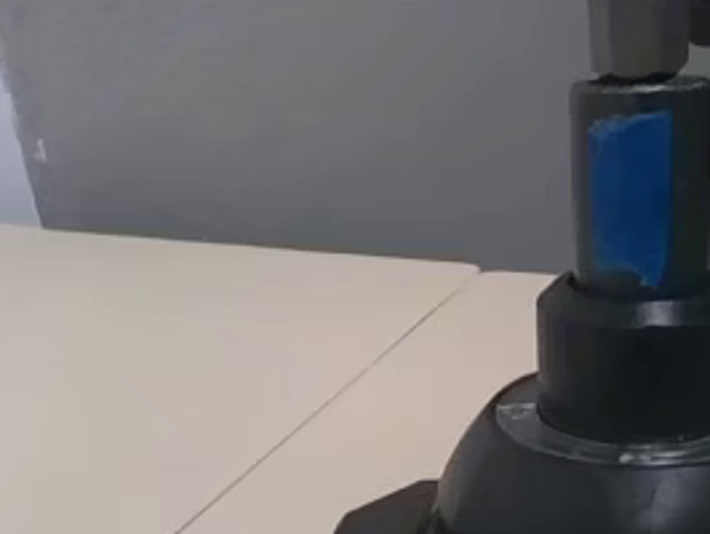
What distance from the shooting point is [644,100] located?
73 millimetres

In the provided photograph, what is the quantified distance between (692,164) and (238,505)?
32.4 centimetres

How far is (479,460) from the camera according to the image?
7.9 cm

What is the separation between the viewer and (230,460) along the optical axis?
410mm

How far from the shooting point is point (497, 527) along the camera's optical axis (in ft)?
0.244

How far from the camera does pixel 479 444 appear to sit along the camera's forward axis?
81 millimetres

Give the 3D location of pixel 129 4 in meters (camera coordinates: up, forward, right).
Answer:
(0.168, 0.752, -0.142)

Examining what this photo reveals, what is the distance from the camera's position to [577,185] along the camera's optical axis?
76 millimetres

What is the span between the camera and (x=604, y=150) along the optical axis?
0.074 m

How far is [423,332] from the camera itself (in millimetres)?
511

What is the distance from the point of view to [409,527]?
81mm

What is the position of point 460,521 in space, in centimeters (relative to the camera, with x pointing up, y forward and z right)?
(-1.9, 7.8, 0.8)

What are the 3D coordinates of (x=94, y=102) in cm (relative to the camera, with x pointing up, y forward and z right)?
(11.0, 78.8, -17.4)
